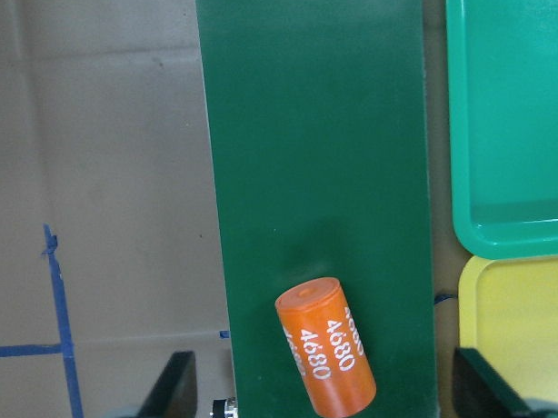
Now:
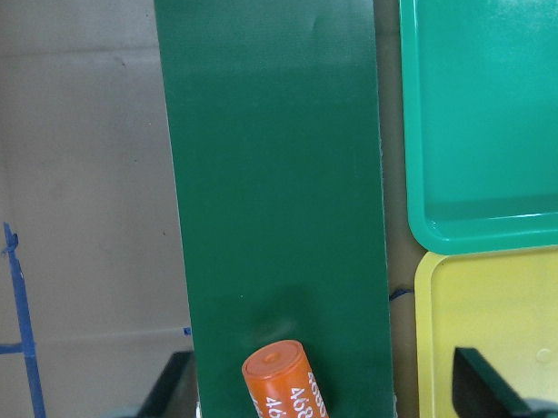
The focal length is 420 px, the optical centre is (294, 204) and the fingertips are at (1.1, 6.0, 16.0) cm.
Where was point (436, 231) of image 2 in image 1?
[482, 234]
